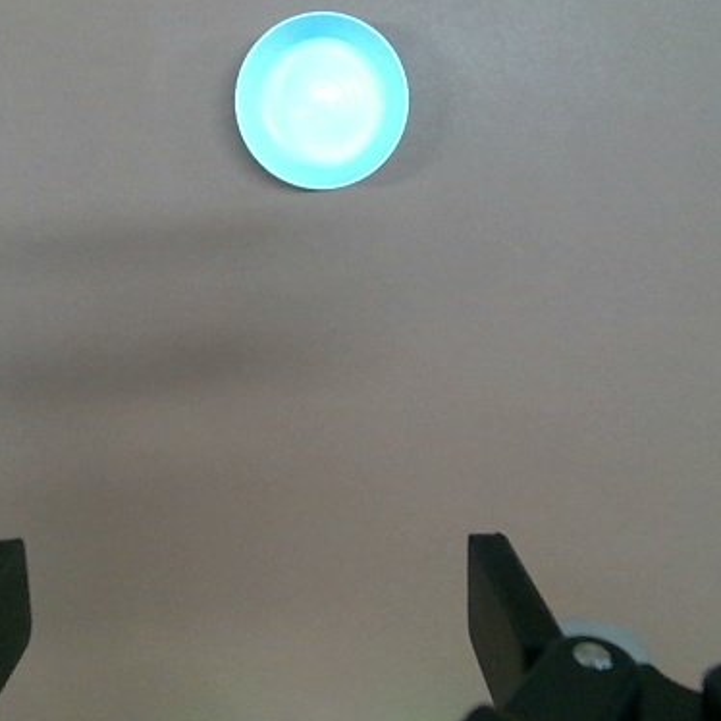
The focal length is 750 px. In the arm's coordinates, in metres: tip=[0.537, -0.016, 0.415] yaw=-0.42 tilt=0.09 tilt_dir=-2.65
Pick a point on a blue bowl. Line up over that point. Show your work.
Blue bowl: at (320, 101)
Where the gripper would land: (310, 251)
Offset right in the picture ≈ 0.009 m
Offset up in the picture ≈ 0.112 m
Picture right, in the arm's axes = (cos(yaw), sin(yaw)) = (cos(-0.42), sin(-0.42)) = (0.913, -0.408)
Picture up, in the arm's axes = (-sin(yaw), cos(yaw)) = (0.408, 0.913)
Move = offset right × picture right + offset up × picture up = 0.009 × (0.913, -0.408) + 0.112 × (0.408, 0.913) = (0.054, 0.099) m
Target = tip + move = (0.537, -0.016) + (0.054, 0.099) = (0.591, 0.083) m
Length of the move = √(0.054² + 0.099²) = 0.113 m
Already lined up (within 0.02 m)? 0.113 ≥ 0.02, so no
